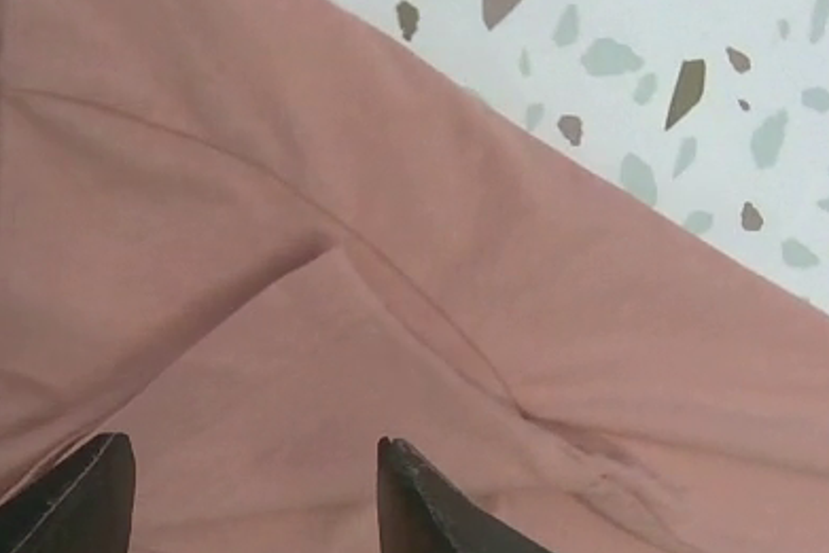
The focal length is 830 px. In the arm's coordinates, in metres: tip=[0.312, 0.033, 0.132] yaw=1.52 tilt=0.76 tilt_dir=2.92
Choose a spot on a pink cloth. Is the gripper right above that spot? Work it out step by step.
Pink cloth: pixel (136, 191)
Going straight down, the gripper lands at: (207, 359)
Offset right in the image: about -0.022 m
Offset up in the image: about 0.053 m
Image right, in the arm's axes = (cos(yaw), sin(yaw)) = (cos(1.52), sin(1.52)) = (0.051, 0.999)
Image up, in the arm's axes = (-sin(yaw), cos(yaw)) = (-0.999, 0.051)
Move = offset right * image right + offset up * image up = -0.022 * (0.051, 0.999) + 0.053 * (-0.999, 0.051) = (-0.054, -0.019) m
Goal = tip + move = (0.312, 0.033) + (-0.054, -0.019) = (0.258, 0.014) m
Distance to move = sqrt((-0.054)^2 + (-0.019)^2) = 0.057 m
Lined up (within 0.02 m)? 0.057 >= 0.02, so no
